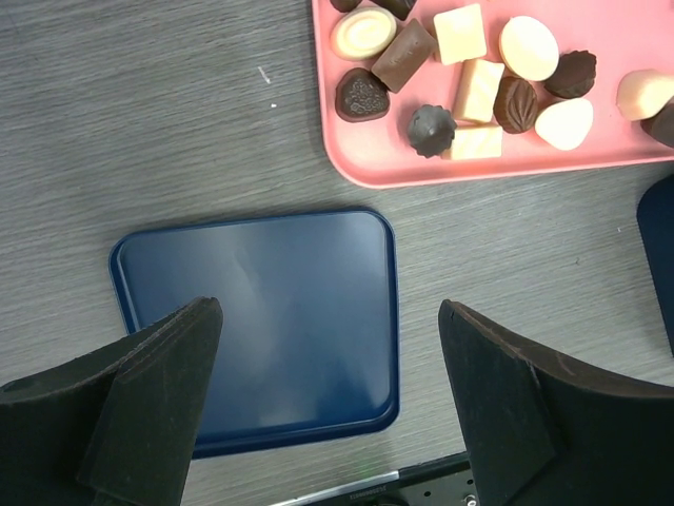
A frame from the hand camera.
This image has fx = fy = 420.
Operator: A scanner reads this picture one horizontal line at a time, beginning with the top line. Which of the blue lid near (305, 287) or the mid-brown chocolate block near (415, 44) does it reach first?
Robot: the mid-brown chocolate block
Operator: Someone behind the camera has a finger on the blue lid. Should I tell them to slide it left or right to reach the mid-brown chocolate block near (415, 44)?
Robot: right
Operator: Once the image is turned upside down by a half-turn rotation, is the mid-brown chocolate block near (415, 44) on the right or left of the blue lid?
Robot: left
